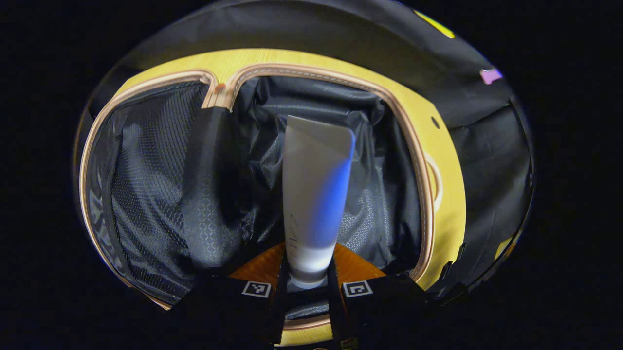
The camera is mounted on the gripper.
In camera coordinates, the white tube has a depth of 5.9 centimetres.
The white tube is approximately 3.0 centimetres in width.
